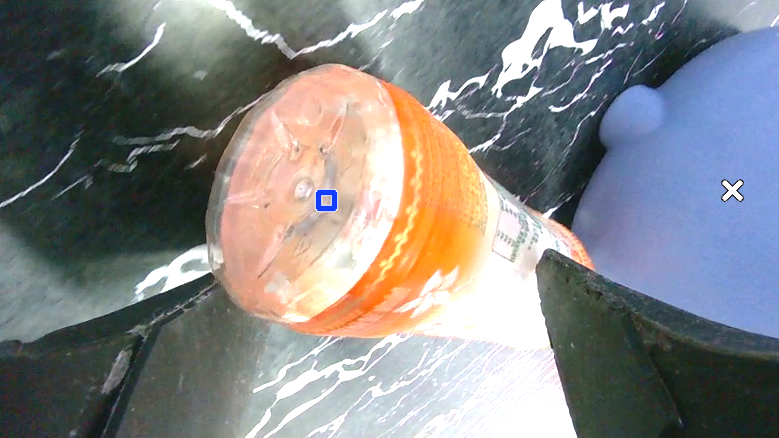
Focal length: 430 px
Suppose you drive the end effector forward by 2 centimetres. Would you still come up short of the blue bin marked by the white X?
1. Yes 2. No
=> 1. Yes
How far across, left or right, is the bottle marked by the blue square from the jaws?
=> left by 1.7 centimetres
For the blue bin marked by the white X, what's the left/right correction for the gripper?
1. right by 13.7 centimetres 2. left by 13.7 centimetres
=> 1. right by 13.7 centimetres
